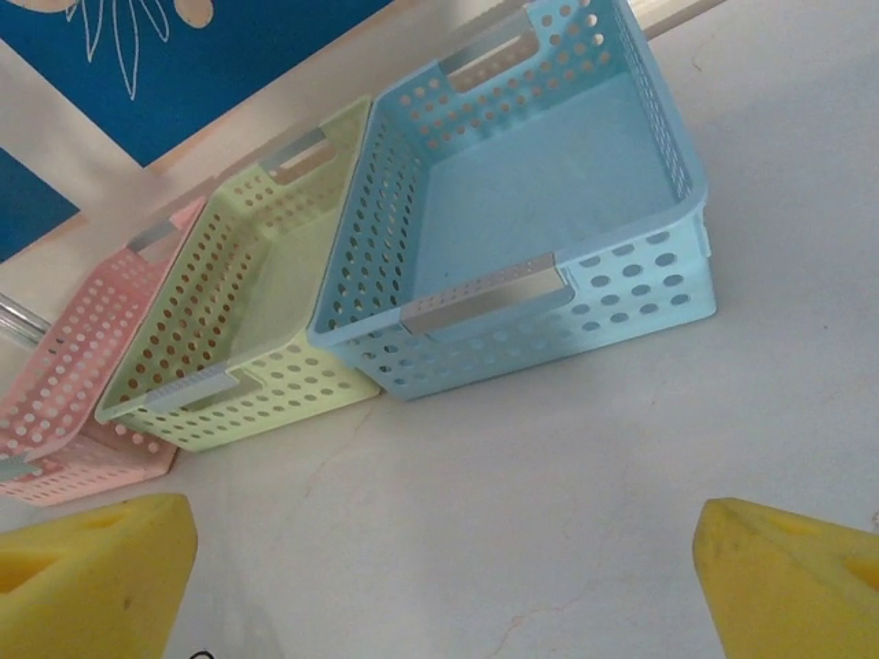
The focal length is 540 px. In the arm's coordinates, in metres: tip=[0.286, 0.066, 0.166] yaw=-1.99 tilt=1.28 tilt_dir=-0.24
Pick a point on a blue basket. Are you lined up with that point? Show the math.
Blue basket: pixel (646, 294)
Going straight down, the gripper lands: below the picture
Gap right in the picture ≈ 0.042 m
Gap up in the picture ≈ 0.146 m
Picture right, in the arm's axes = (cos(yaw), sin(yaw)) = (cos(-1.99), sin(-1.99)) = (-0.407, -0.913)
Picture up, in the arm's axes = (-sin(yaw), cos(yaw)) = (0.913, -0.407)
Move = gap right × picture right + gap up × picture up = 0.042 × (-0.407, -0.913) + 0.146 × (0.913, -0.407) = (0.116, -0.098) m
Target = tip + move = (0.286, 0.066) + (0.116, -0.098) = (0.402, -0.032) m
Length of the move = √(0.116² + (-0.098)²) = 0.152 m
Lined up (within 0.02 m)? 0.152 ≥ 0.02, so no
